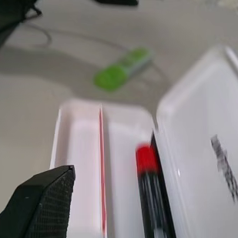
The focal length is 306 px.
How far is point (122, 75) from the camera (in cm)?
35.4
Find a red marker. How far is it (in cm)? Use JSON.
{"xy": [156, 224], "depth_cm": 20.0}
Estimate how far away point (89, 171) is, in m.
0.25
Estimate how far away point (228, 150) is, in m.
0.20
